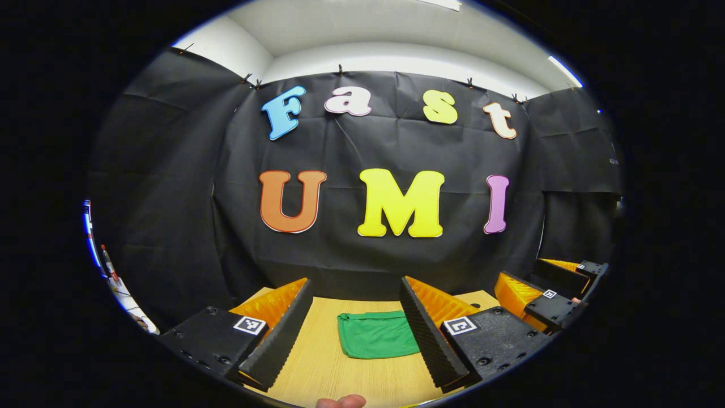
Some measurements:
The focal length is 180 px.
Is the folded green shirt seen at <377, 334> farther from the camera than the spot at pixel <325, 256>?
no

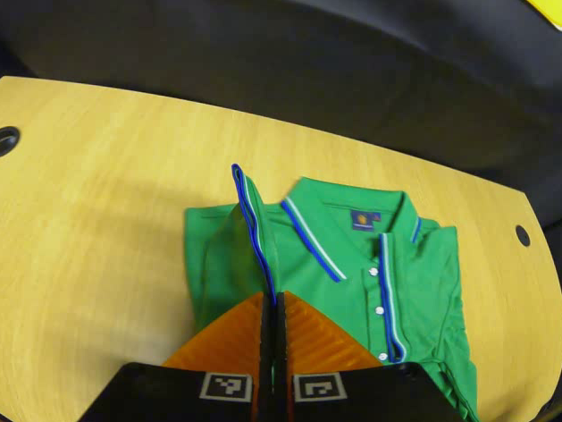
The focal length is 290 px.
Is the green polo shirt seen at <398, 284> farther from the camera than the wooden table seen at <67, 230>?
yes

